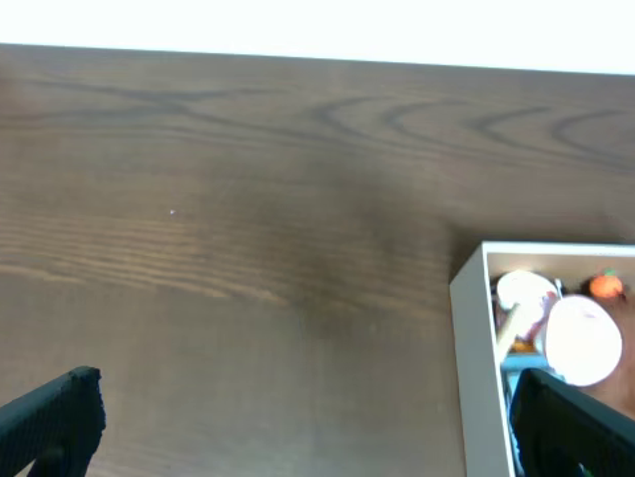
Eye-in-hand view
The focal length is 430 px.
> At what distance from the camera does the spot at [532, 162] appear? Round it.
51 cm
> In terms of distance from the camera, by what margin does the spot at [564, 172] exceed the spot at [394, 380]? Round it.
10 cm
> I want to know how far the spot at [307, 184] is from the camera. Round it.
50 cm
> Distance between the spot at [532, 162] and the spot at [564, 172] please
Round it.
4 cm
